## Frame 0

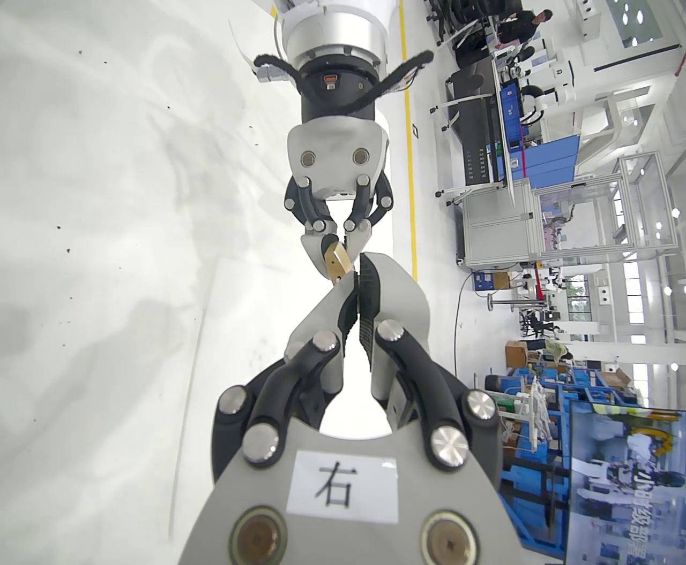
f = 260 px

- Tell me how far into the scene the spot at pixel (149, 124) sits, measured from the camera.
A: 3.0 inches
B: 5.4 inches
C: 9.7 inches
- C
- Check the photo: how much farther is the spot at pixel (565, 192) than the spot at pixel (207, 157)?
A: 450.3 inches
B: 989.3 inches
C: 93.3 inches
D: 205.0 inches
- C
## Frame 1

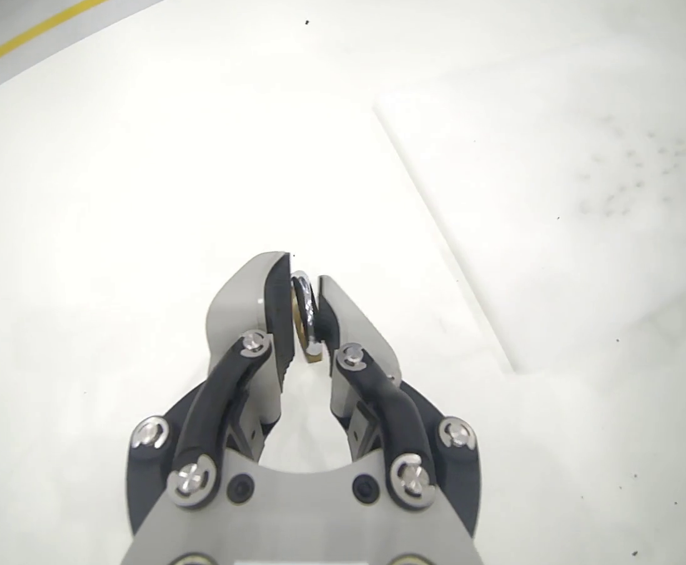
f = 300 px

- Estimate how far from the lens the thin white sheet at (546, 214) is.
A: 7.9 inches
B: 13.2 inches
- A
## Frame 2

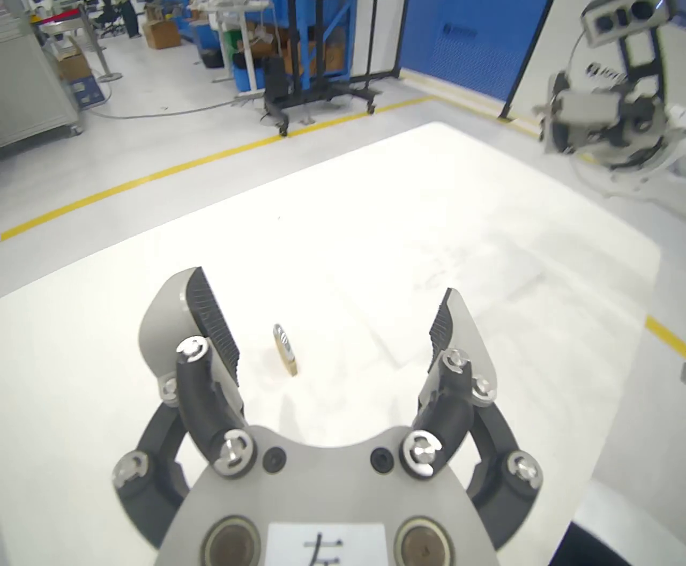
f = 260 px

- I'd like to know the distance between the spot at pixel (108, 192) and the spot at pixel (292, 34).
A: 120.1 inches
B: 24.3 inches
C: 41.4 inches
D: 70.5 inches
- D
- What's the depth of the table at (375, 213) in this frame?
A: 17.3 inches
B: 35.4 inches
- A
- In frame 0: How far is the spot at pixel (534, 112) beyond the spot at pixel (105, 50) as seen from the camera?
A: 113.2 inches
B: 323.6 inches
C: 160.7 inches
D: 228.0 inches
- A
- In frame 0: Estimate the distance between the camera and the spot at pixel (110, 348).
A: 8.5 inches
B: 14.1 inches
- A
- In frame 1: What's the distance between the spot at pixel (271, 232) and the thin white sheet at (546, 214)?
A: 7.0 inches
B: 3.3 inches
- A
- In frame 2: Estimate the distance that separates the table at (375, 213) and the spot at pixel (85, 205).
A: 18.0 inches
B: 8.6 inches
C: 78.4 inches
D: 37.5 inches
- C
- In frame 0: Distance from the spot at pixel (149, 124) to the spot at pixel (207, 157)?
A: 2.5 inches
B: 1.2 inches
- A
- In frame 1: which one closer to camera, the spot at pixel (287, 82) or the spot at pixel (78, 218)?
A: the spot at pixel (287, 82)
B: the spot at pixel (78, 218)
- B
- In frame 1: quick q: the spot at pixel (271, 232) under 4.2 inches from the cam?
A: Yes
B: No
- B
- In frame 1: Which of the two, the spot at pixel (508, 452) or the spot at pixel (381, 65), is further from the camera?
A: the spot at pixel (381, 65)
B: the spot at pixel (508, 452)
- A
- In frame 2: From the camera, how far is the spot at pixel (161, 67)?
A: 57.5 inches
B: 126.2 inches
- B
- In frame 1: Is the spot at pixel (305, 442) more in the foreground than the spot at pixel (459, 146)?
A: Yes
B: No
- A
